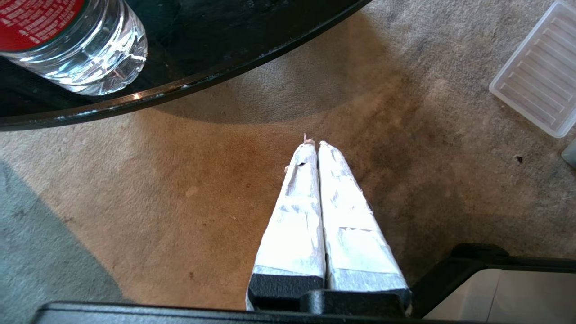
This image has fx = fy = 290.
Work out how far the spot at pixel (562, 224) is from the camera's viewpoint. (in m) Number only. 0.597
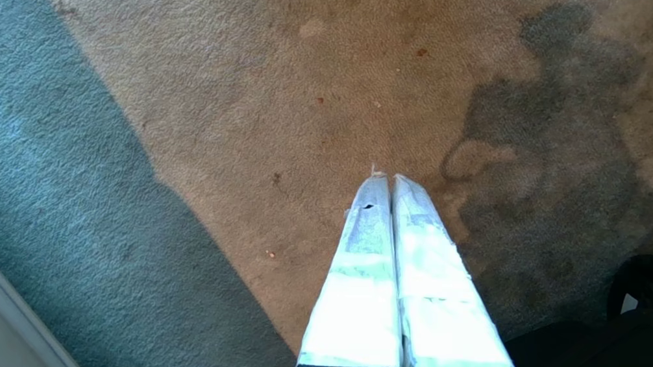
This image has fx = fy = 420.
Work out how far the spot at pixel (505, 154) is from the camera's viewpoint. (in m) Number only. 0.478
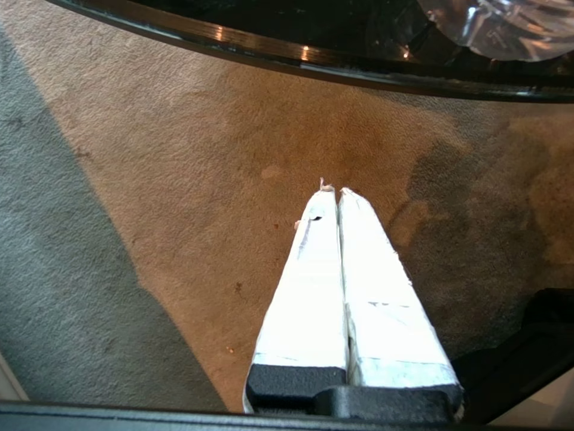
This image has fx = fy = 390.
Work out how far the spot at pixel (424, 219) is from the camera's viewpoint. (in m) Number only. 0.543
